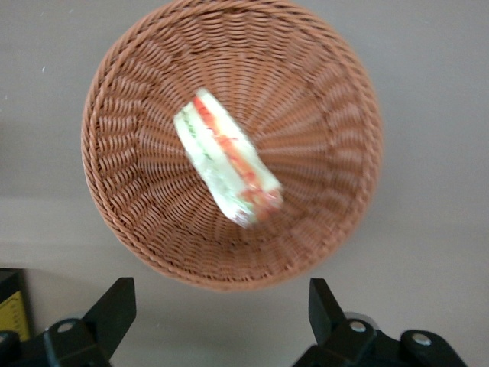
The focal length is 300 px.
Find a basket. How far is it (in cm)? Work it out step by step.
Location: (283, 72)
Edge pixels: (82, 145), (381, 145)
Size in pixels = 381 - 82 = 299 px
Actual size ≈ 29.5 cm
Distance = focal length * actual size / size in pixels = 300 * 29.5 / 299 = 29.6 cm
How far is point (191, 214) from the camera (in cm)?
34.6
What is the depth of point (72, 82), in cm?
32.9
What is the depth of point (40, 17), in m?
0.315
